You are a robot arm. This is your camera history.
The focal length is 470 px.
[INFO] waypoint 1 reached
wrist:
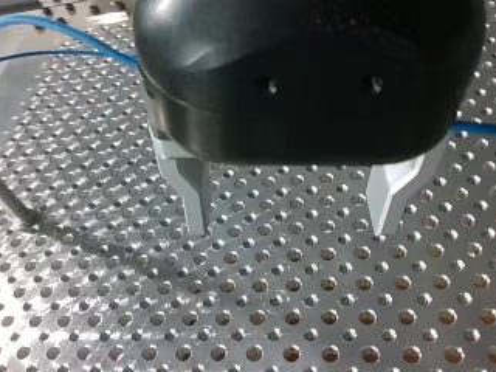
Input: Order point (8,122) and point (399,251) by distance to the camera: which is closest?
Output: point (399,251)
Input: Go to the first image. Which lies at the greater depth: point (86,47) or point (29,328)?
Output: point (86,47)
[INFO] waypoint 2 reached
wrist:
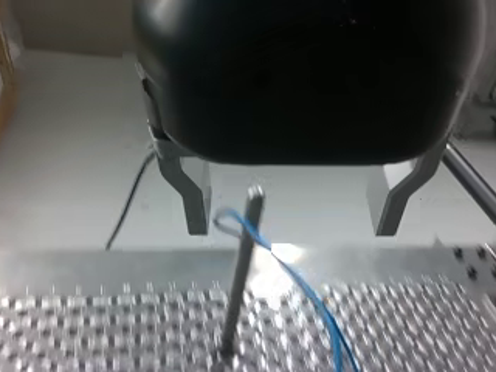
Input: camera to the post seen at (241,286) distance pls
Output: roughly 337 mm
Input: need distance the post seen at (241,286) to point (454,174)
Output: roughly 541 mm
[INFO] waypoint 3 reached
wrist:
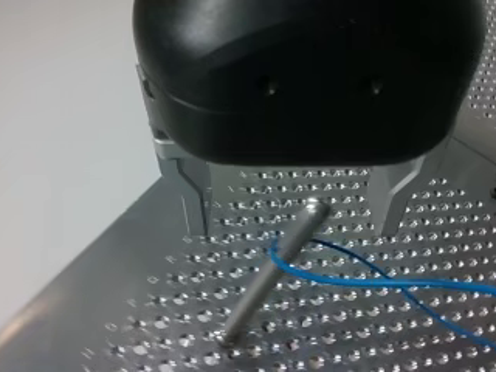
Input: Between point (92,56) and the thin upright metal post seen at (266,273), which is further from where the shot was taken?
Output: point (92,56)
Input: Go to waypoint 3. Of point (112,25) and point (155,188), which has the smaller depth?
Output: point (155,188)
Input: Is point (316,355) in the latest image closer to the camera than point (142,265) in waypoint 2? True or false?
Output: true
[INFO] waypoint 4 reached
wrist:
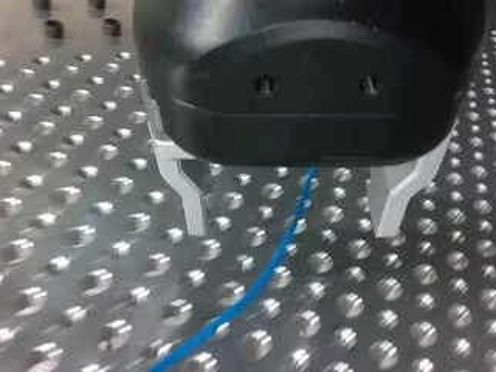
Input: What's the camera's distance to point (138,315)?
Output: roughly 151 mm
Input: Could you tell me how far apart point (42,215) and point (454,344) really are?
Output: roughly 156 mm
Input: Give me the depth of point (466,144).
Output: roughly 266 mm
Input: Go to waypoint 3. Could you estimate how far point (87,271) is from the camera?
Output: roughly 312 mm
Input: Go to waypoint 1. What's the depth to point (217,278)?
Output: roughly 285 mm
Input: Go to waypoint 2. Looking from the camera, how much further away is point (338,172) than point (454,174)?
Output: roughly 1064 mm
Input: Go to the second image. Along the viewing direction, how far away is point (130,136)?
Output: roughly 1816 mm
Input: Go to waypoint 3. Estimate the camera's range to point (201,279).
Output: roughly 333 mm
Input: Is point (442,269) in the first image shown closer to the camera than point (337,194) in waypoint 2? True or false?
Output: true
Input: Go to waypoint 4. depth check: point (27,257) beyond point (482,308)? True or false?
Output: false
